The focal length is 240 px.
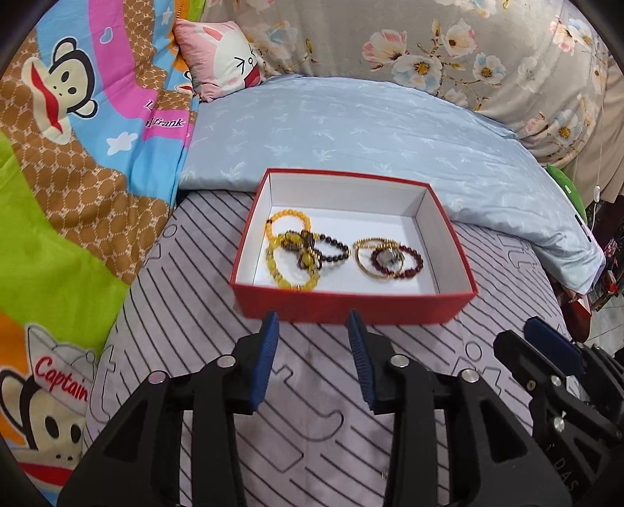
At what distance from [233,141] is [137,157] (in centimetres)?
19.0

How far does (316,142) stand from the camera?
16.32 inches

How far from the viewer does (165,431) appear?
0.046 m

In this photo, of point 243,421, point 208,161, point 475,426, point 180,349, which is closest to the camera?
point 475,426

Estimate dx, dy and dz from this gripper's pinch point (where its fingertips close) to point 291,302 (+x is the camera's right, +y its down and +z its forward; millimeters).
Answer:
(-17, 6, 67)

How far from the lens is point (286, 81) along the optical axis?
0.734 meters

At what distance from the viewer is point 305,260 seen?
0.268 metres

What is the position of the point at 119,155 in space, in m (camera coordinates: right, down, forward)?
(-0.320, -0.163, 0.277)

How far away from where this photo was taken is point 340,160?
14.94 inches

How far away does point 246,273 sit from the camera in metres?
0.228

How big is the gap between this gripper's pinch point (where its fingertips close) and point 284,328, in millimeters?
109

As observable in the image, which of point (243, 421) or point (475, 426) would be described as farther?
point (243, 421)

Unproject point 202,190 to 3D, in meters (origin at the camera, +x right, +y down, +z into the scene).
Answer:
(-0.184, -0.106, 0.364)

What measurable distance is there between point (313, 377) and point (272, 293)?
0.088m

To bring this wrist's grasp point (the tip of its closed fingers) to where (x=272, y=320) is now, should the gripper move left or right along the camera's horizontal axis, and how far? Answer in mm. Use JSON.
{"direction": "left", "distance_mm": 19}

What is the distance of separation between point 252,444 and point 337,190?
0.314m

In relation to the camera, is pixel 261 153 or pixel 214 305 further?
pixel 261 153

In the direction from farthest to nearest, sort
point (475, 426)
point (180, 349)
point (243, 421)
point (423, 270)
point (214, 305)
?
point (423, 270) → point (214, 305) → point (180, 349) → point (243, 421) → point (475, 426)

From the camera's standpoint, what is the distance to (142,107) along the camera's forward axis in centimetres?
33.2

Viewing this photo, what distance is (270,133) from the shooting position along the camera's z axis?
1.416ft

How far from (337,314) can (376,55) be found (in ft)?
3.368

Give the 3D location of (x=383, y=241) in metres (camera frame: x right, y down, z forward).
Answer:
(0.094, -0.015, 0.307)

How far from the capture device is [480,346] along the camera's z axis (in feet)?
0.700

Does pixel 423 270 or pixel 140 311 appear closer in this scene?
pixel 140 311

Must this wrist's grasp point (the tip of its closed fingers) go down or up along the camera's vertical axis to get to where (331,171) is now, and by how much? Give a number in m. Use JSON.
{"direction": "up", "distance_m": 0.143}

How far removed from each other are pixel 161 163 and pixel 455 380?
448 millimetres

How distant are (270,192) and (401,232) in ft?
0.640
